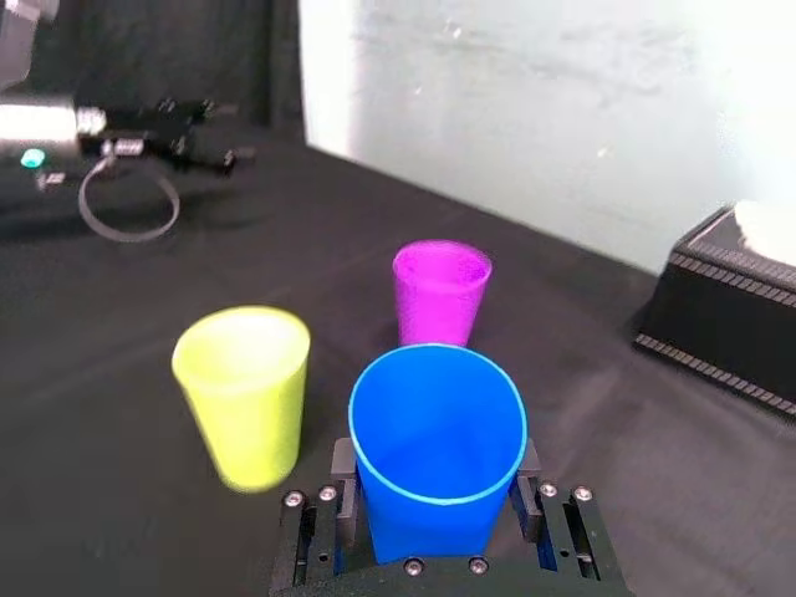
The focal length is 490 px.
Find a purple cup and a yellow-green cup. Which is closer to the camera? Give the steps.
Purple cup: at (442, 292), depth ≈ 30.0 cm
Yellow-green cup: at (245, 392), depth ≈ 21.2 cm
Depths: 21.2 < 30.0
Closer: yellow-green cup
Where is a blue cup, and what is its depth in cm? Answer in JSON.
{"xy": [437, 448], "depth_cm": 20.0}
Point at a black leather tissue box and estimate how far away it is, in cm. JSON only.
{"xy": [735, 322], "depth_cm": 33.8}
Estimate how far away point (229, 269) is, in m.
0.464
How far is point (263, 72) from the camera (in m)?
0.978
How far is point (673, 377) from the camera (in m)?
0.369
